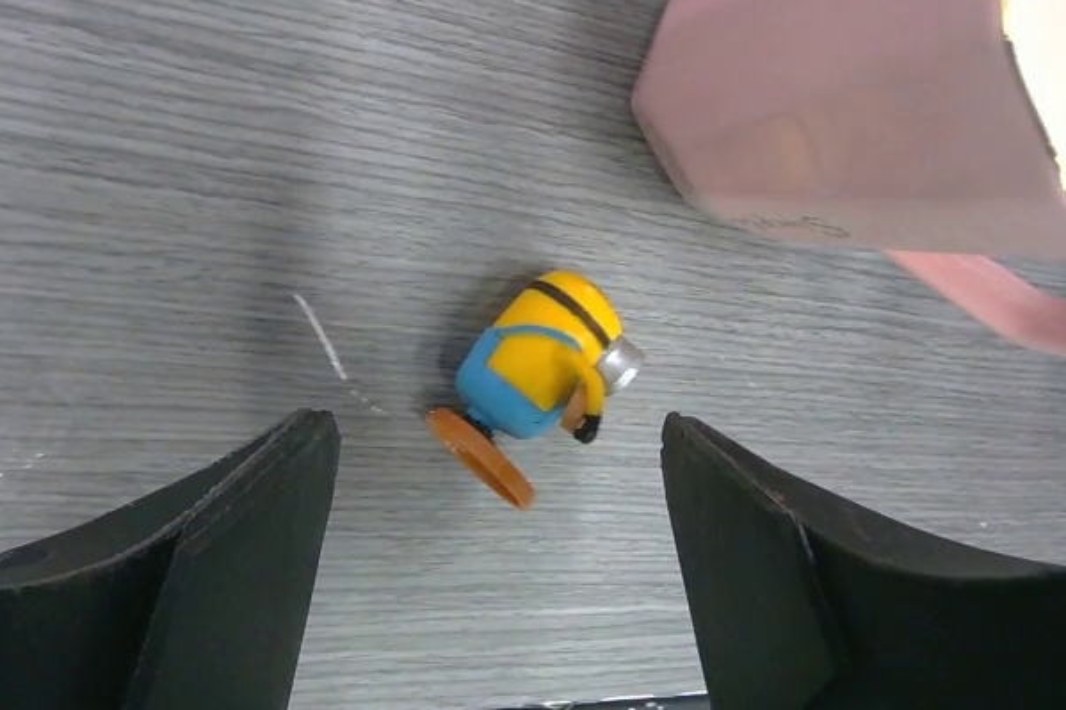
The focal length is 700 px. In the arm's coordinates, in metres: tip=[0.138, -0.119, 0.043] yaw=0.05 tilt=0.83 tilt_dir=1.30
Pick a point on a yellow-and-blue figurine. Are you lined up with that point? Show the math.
Yellow-and-blue figurine: at (540, 376)
Going straight down, the gripper lands at: (473, 413)
Error right in the picture ≈ 0.012 m
Error up in the picture ≈ 0.009 m
Picture right, in the arm's axes = (cos(yaw), sin(yaw)) = (cos(0.05), sin(0.05)) = (0.999, 0.050)
Picture up, in the arm's axes = (-sin(yaw), cos(yaw)) = (-0.050, 0.999)
Move = error right × picture right + error up × picture up = 0.012 × (0.999, 0.050) + 0.009 × (-0.050, 0.999) = (0.012, 0.010) m
Target = tip + move = (0.138, -0.119) + (0.012, 0.010) = (0.150, -0.109) m
Distance to move = √(0.012² + 0.010²) = 0.016 m
Lined up (within 0.02 m)? 0.016 < 0.02, so yes
